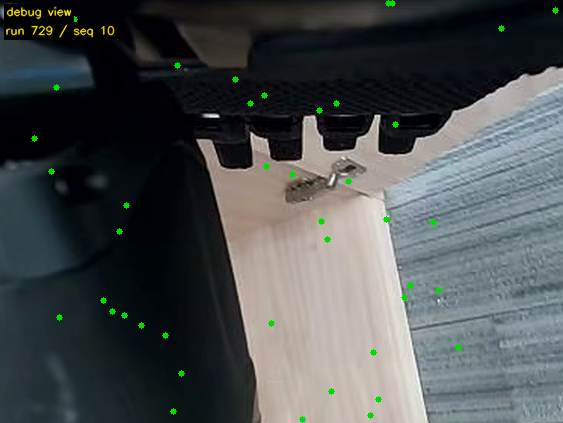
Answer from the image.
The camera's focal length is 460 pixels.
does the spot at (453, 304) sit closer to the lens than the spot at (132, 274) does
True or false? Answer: False
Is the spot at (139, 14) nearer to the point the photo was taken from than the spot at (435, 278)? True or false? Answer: True
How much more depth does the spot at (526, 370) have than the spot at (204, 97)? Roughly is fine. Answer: Roughly 18 inches
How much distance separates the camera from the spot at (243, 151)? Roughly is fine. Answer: Roughly 5 inches
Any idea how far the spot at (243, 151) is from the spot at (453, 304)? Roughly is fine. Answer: Roughly 21 inches
